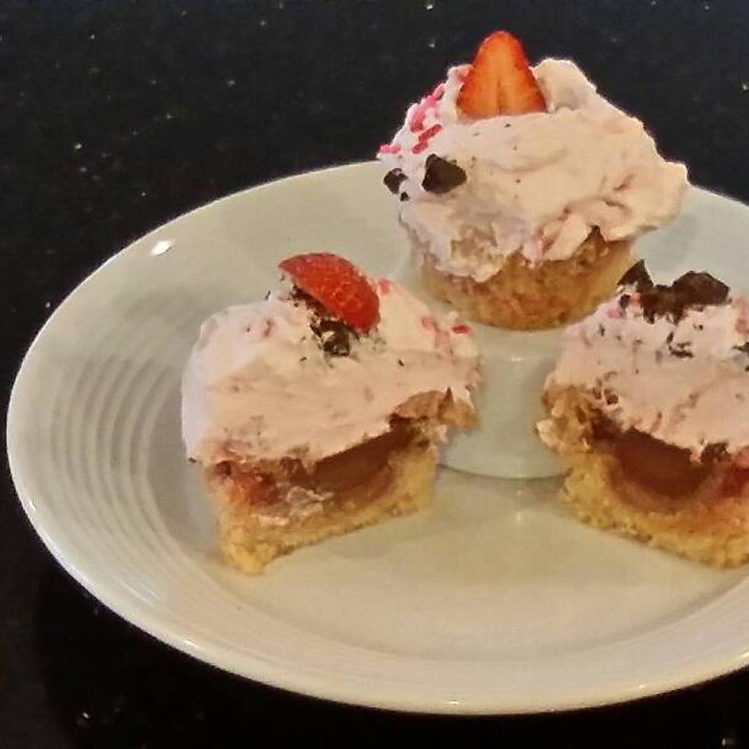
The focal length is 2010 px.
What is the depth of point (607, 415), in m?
0.49
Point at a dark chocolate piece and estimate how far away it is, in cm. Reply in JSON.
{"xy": [681, 295], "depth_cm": 47.6}
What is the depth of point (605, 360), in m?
0.49
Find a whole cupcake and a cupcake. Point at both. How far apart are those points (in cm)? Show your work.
Whole cupcake: at (526, 188), depth: about 48.5 cm
Cupcake: at (322, 405), depth: about 47.9 cm
Gap in the image plane: about 7.2 cm
Depth gap = 48.5 - 47.9 = 0.6 cm
Straight-line distance = sqrt(gap in the image plane^2 + depth gap^2) = sqrt(7.2^2 + 0.6^2) = 7.2 cm
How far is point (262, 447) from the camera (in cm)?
48.0
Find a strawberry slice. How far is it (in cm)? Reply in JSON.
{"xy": [335, 287], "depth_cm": 47.9}
